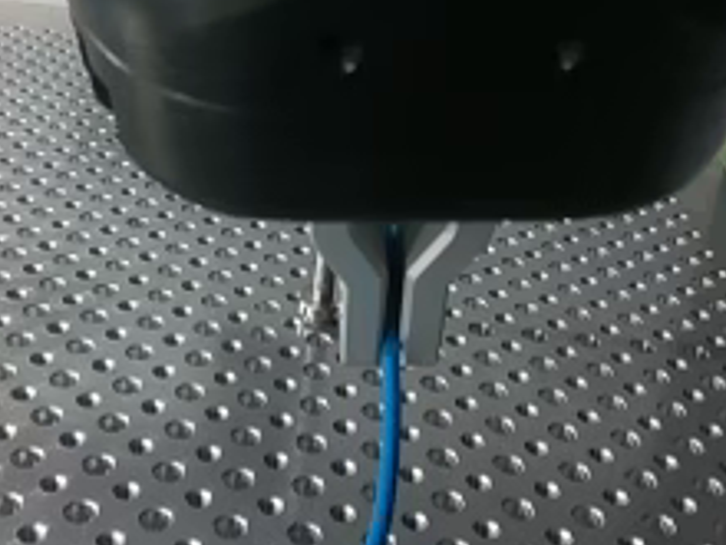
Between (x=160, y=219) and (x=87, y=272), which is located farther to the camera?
(x=160, y=219)

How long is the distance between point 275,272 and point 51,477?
0.485 feet

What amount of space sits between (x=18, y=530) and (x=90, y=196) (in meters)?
0.22

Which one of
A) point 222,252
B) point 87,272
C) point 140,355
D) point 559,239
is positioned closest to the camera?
point 140,355

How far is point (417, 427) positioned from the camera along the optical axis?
0.32 metres

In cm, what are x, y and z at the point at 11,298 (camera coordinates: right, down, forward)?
(-12.7, 0.9, 35.6)

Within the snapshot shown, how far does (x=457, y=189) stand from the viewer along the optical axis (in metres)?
0.09

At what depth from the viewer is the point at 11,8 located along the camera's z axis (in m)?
0.71

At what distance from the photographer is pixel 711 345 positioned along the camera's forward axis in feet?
1.28

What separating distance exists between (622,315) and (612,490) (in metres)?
0.12

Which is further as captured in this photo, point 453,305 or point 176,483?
point 453,305

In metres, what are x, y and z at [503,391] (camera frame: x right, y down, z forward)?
(0.048, 0.041, 0.345)

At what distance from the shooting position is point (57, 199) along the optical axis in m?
0.43

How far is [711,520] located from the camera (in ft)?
0.97

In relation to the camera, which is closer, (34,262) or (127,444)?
(127,444)

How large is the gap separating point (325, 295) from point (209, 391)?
0.07 metres

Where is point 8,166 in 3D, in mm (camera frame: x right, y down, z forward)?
(-164, -49, 459)

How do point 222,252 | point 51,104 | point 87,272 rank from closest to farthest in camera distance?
point 87,272
point 222,252
point 51,104

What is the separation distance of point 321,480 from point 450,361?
0.277 ft

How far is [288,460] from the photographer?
0.965 ft

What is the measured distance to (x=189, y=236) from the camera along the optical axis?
42.0 centimetres

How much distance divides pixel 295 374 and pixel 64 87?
1.024ft

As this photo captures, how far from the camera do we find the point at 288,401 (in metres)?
0.32
